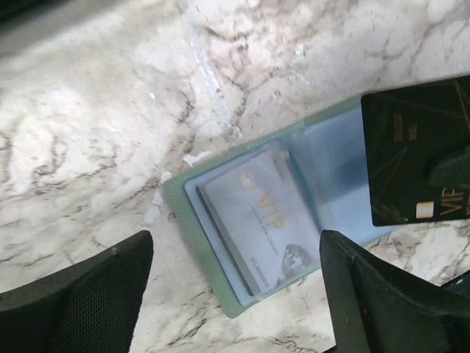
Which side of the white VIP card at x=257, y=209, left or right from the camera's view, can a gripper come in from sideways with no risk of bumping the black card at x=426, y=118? left
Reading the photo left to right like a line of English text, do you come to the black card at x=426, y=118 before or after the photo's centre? after
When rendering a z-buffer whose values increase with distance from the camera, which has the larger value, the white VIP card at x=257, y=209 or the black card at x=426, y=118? the white VIP card
